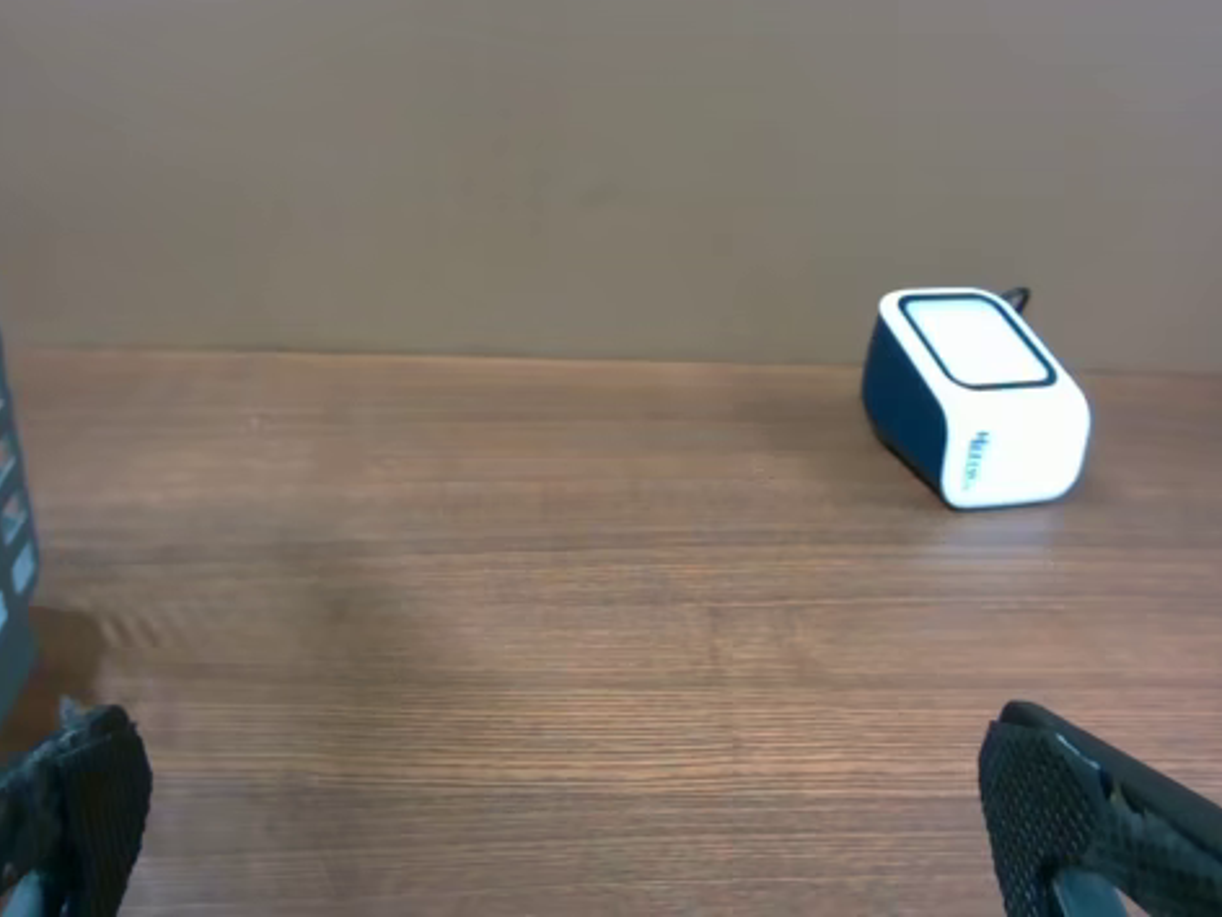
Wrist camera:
physical length of the small white scanner - 0.147 m
the small white scanner span across - 0.104 m
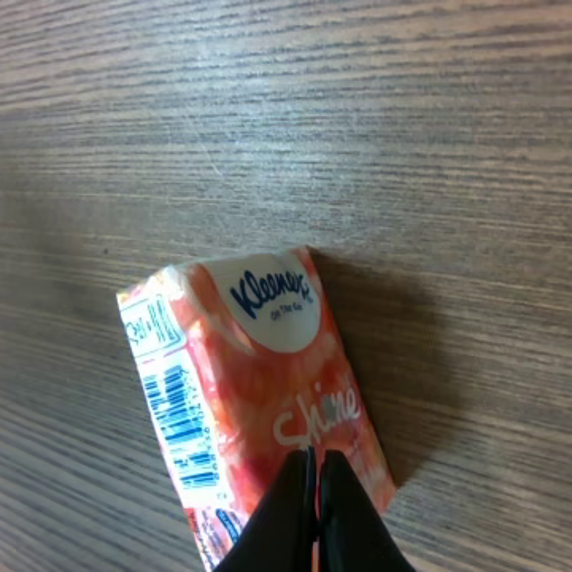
physical length of the barcode at (178, 405) - 0.025 m
